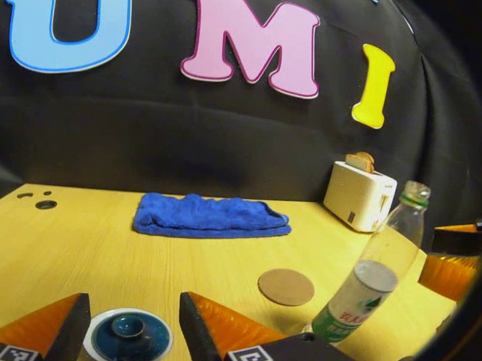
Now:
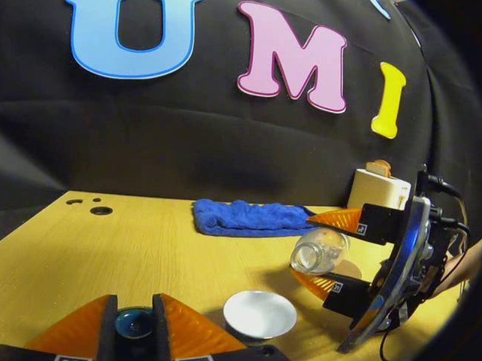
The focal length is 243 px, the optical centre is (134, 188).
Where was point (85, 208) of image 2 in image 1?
[32, 202]
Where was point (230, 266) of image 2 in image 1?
[151, 271]
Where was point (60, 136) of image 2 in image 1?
[7, 132]
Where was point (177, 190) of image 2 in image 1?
[129, 182]
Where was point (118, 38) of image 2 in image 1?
[53, 32]
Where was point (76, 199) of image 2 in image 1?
[27, 192]
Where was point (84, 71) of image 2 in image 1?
[20, 67]
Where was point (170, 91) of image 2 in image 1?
[108, 82]
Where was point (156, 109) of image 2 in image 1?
[95, 101]
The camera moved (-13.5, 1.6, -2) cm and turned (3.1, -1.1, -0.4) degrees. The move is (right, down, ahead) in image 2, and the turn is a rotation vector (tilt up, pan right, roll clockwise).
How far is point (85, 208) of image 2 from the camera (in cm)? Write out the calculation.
Match in image 1: (32, 202)
Lens distortion: too large to triangulate
Depth ≈ 63.0 cm
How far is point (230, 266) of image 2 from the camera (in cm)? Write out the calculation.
Match in image 1: (151, 271)
Lens distortion: too large to triangulate
Depth ≈ 37.3 cm
